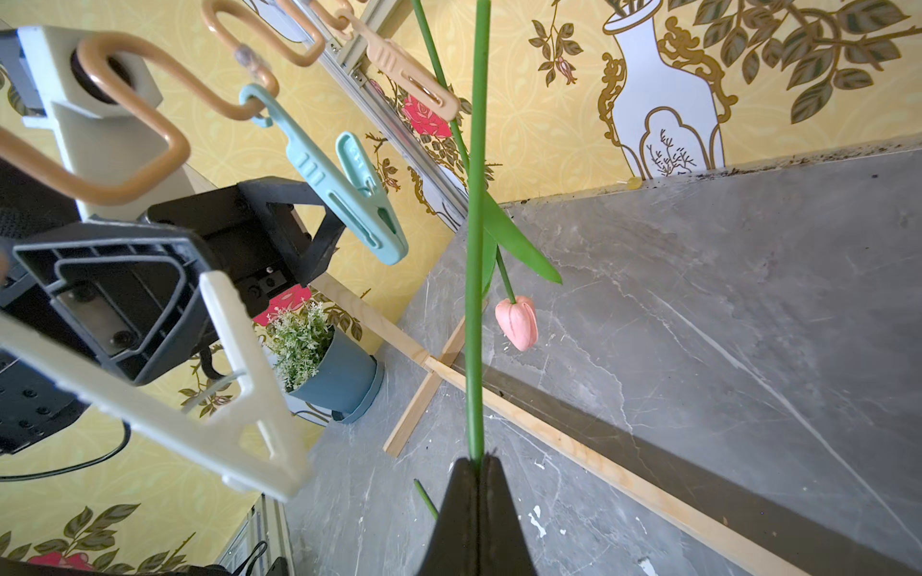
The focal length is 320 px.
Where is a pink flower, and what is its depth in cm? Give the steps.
Position in the image: (427, 123)
Endpoints: (404, 106), (446, 137)
Apparent span = √((446 − 404)² + (137 − 106)²) = 52 px
Real span ≈ 11.1 cm
Depth = focal length × real span ÷ apparent span = 320 × 11.1 ÷ 52 = 68.3 cm
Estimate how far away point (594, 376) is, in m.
0.363
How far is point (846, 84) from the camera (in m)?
0.319
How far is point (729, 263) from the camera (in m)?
0.341
